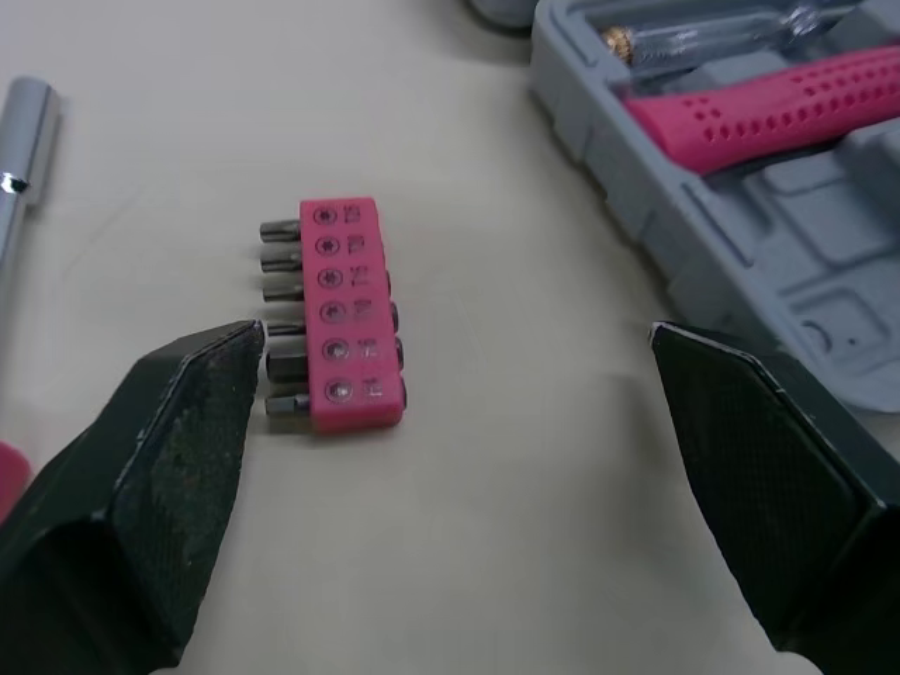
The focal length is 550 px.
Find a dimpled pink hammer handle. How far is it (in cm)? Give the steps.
Location: (802, 106)
Endpoints: (762, 78), (777, 151)
Apparent size = √((777 − 762)² + (151 − 78)²) = 75 px
Actual size ≈ 1.8 cm
Distance = focal length × actual size ÷ apparent size = 550 × 1.8 ÷ 75 = 13.2 cm
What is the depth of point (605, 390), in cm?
10.6
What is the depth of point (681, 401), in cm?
8.8
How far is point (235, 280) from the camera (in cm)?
10.8
